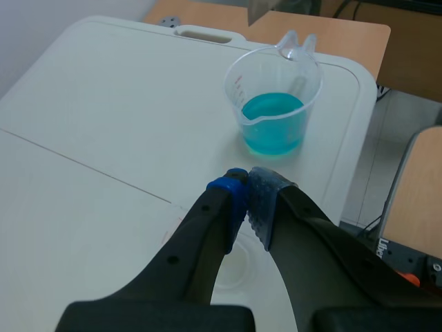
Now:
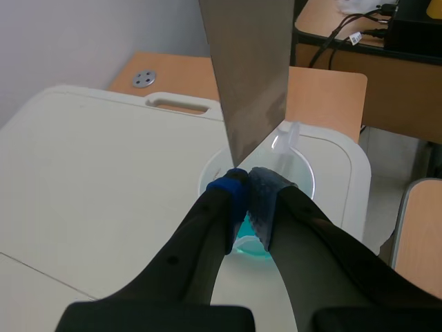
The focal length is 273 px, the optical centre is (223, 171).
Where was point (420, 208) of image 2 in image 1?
[424, 152]
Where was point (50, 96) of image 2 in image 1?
[85, 25]
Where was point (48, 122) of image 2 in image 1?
[85, 48]
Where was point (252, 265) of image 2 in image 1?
[263, 164]
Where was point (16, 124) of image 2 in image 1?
[55, 49]
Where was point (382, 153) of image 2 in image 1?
[400, 120]
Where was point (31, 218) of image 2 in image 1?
[73, 124]
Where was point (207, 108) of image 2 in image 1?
[231, 38]
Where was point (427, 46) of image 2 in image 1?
out of view
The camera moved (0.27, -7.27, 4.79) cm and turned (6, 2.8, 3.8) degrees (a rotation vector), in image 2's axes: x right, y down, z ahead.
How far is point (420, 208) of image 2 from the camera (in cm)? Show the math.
In image 1: (424, 152)
Lens distortion: small
With the camera's turn undone = (424, 152) rotated by (-6, -2.8, -3.8) degrees = (403, 168)
Parallax in y = 168 − 208 = -40 px
Pixels from centre = 168 − 171 = -3 px
Depth = (focal length × move down − pixels from centre × move ahead) ÷ parallax = (273 × (-7.27) − (-3) × 4.79) ÷ (-40) = (-1984.71 − (-14.37)) ÷ (-40) = -1970.34 ÷ (-40) = 49.3 cm
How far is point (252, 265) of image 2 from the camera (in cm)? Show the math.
In image 1: (263, 164)
Lens distortion: small
With the camera's turn undone = (263, 164) rotated by (-6, -2.8, -3.8) degrees = (250, 190)
Parallax in y = 190 − 265 = -75 px
Pixels from centre = 190 − 171 = 19 px
Depth = (focal length × move down − pixels from centre × move ahead) ÷ parallax = (273 × (-7.27) − 19 × 4.79) ÷ (-75) = (-1984.71 − 91.01) ÷ (-75) = -2075.72 ÷ (-75) = 27.7 cm
